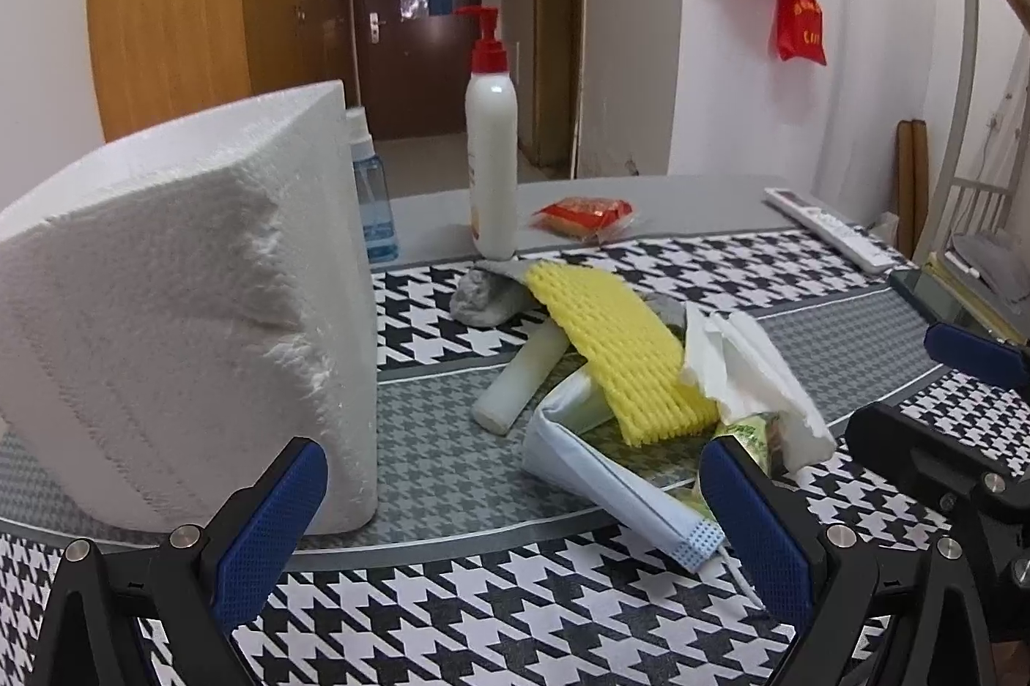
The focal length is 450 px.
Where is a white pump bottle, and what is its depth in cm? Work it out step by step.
Pixel: (492, 136)
Endpoints: (468, 134), (517, 131)
Size in the image = √((517 − 468)² + (134 − 131)²) = 49 px
Actual size ≈ 3.6 cm
Depth = focal length × actual size ÷ size in the image = 450 × 3.6 ÷ 49 = 33.1 cm
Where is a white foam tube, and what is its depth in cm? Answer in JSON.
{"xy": [524, 378], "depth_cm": 24.4}
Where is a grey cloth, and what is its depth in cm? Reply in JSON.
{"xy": [487, 297], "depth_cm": 29.9}
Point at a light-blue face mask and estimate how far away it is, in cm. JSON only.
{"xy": [612, 480], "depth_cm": 15.3}
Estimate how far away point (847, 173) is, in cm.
151.6
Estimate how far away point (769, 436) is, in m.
0.172
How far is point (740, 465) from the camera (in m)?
0.090
